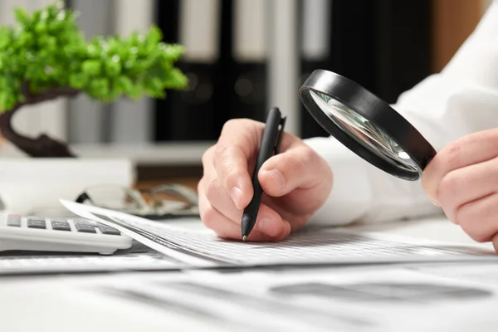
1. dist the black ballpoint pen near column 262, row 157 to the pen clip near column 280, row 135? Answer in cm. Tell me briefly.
Roughly 3.4 cm.
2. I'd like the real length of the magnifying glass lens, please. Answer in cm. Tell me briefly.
It's 8.5 cm long.
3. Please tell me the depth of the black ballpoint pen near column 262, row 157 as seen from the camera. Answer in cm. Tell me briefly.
68.3 cm or so.
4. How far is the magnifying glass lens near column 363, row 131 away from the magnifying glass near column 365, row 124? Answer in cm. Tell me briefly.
The distance is about 2.1 cm.
